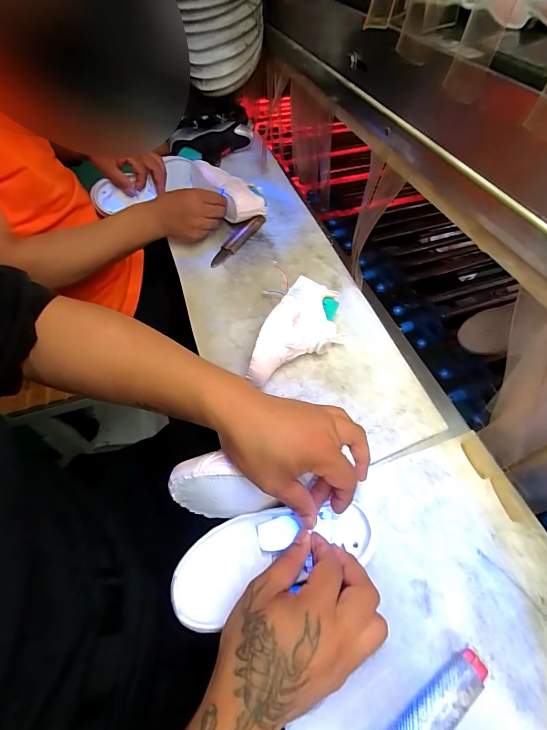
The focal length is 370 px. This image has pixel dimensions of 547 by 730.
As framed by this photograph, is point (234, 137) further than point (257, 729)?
Yes

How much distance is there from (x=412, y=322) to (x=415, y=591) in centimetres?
38.7

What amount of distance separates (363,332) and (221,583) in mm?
360

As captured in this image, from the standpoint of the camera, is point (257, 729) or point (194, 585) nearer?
point (257, 729)

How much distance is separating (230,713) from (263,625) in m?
0.050

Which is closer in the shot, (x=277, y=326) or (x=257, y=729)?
(x=257, y=729)

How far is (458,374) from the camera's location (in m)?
0.541

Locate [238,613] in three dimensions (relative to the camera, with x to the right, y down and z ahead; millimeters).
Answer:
(-25, 190, 307)

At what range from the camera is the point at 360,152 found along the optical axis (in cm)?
95.0

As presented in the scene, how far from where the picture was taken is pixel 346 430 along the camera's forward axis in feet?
1.172

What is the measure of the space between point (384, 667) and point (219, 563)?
163 millimetres

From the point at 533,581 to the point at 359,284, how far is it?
0.429 meters

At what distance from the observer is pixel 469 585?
0.354 metres

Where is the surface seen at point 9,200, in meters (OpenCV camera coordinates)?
(-0.382, -0.243, 0.542)

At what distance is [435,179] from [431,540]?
0.390m

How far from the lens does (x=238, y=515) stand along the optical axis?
0.383m

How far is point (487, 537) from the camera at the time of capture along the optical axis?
37.5 centimetres

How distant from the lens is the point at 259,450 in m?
0.318

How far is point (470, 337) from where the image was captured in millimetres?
558

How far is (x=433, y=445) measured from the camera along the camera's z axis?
1.415 feet

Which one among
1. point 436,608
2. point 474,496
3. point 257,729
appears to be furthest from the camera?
point 474,496

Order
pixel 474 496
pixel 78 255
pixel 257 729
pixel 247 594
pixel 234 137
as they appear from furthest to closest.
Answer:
pixel 234 137 → pixel 78 255 → pixel 474 496 → pixel 247 594 → pixel 257 729

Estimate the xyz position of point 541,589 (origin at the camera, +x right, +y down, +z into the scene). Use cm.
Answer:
(25.2, 20.7, 34.8)
